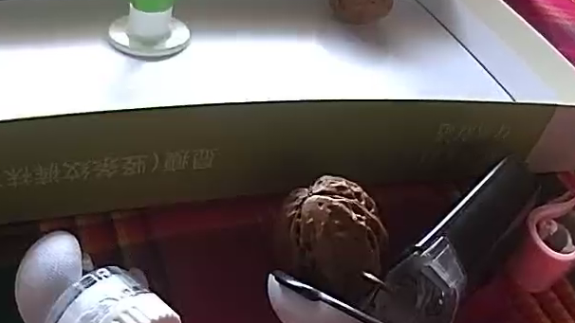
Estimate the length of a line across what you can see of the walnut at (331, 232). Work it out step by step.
True span ≈ 2.8 cm
Opposite edges: (279, 209), (384, 257)
Span in pixels = √((384 - 279)² + (257 - 209)²) = 115 px
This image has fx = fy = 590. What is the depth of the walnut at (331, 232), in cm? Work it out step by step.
Distance = focal length · true span / span in pixels = 590 · 2.8 / 115 = 14.4 cm
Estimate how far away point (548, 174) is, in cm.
21.6
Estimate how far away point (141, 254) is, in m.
0.156
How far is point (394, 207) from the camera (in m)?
0.184
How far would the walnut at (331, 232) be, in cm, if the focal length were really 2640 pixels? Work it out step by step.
Distance = focal length · true span / span in pixels = 2640 · 2.8 / 115 = 64.3 cm
